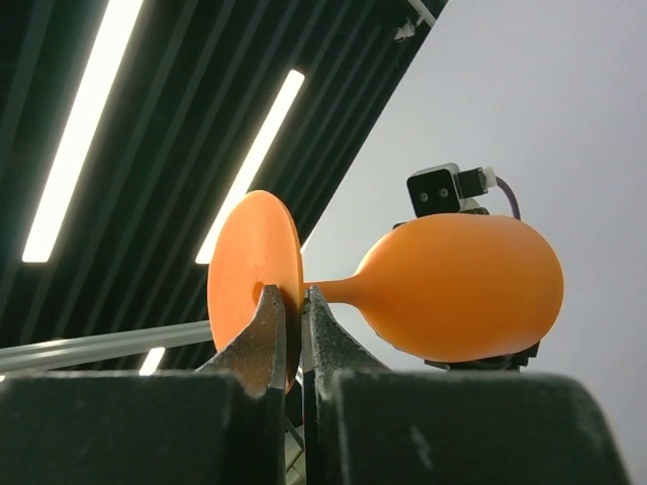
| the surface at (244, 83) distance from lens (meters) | 2.1 |
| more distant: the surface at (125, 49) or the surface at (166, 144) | surface at (166, 144) |
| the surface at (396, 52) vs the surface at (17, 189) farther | surface at (396, 52) |
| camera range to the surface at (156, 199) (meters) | 2.2 |
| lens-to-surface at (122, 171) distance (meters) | 2.0 |
